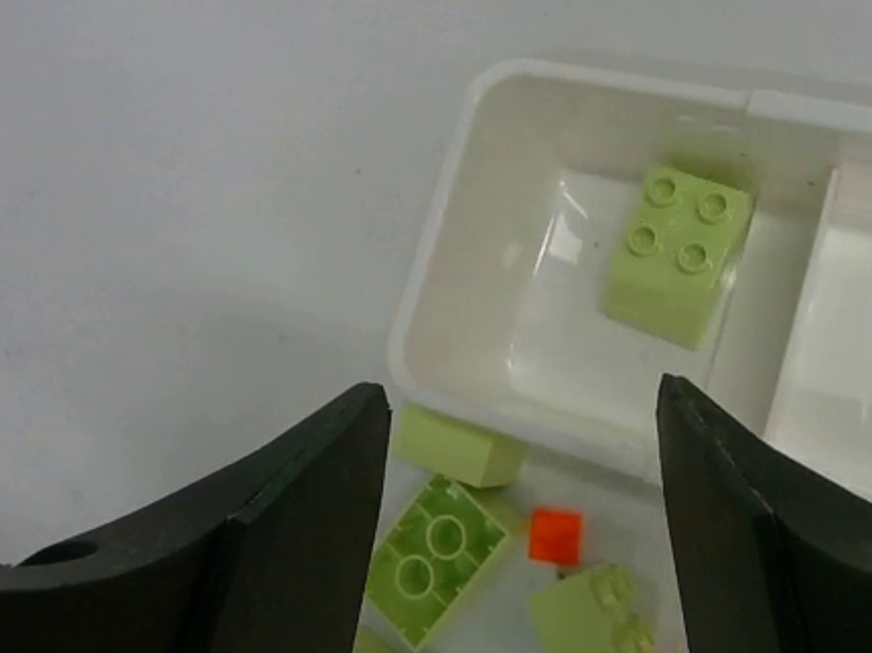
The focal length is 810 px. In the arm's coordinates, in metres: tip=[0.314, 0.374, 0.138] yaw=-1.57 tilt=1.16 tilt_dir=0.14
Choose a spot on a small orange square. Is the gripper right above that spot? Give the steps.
Small orange square: at (556, 530)
Going straight down, the gripper lands at: (597, 424)
Error right in the image ≈ -0.029 m
Error up in the image ≈ -0.027 m
Image right, in the arm's axes = (cos(yaw), sin(yaw)) = (cos(-1.57), sin(-1.57)) = (0.001, -1.000)
Image up, in the arm's axes = (-sin(yaw), cos(yaw)) = (1.000, 0.001)
Move = error right · image right + error up · image up = -0.029 · (0.001, -1.000) + (-0.027) · (1.000, 0.001) = (-0.027, 0.029) m
Target = tip + move = (0.314, 0.374) + (-0.027, 0.029) = (0.287, 0.403) m
Distance to move = √((-0.027)² + 0.029²) = 0.040 m
Lined up (within 0.02 m)? 0.040 ≥ 0.02, so no
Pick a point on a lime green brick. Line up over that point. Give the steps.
Lime green brick: at (688, 228)
Going straight down, the gripper lands at: (597, 424)
Error right in the image ≈ 0.021 m
Error up in the image ≈ 0.059 m
Image right, in the arm's axes = (cos(yaw), sin(yaw)) = (cos(-1.57), sin(-1.57)) = (0.001, -1.000)
Image up, in the arm's axes = (-sin(yaw), cos(yaw)) = (1.000, 0.001)
Move = error right · image right + error up · image up = 0.021 · (0.001, -1.000) + 0.059 · (1.000, 0.001) = (0.059, -0.021) m
Target = tip + move = (0.314, 0.374) + (0.059, -0.021) = (0.373, 0.353) m
Distance to move = √(0.059² + (-0.021)²) = 0.063 m
Lined up already (within 0.02 m)? 0.063 ≥ 0.02, so no
